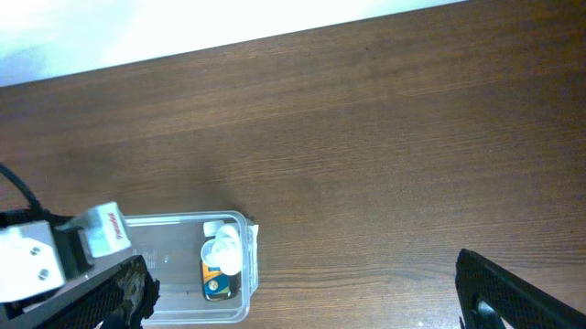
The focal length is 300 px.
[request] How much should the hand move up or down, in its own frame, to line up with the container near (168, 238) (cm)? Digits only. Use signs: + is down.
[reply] +23.9
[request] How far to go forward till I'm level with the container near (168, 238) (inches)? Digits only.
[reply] 12.4
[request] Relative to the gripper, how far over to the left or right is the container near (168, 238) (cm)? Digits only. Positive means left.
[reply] +20.1
